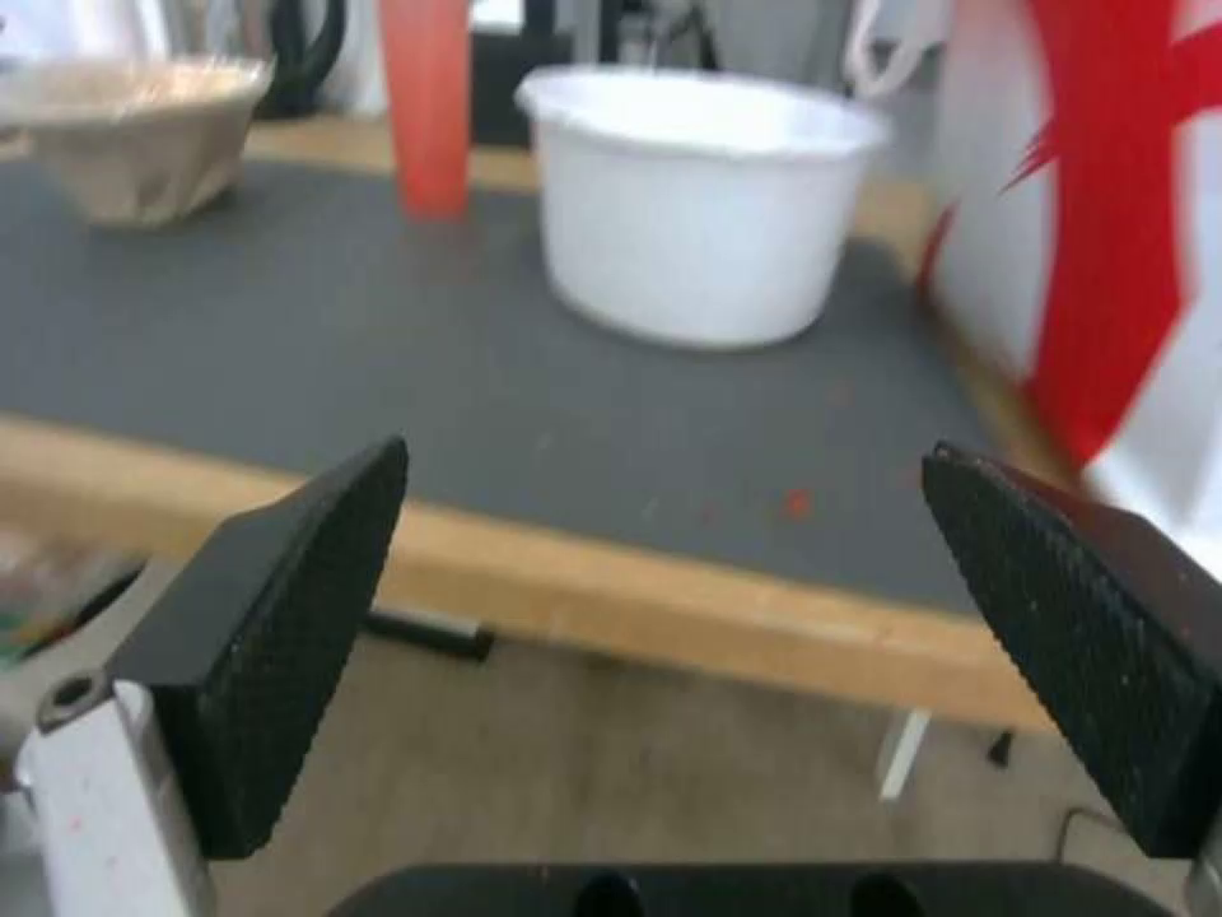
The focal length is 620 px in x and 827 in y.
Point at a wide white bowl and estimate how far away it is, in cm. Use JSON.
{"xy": [702, 192], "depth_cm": 30.7}
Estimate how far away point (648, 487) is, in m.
0.254
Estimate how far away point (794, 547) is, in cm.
23.1
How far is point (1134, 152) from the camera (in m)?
0.229
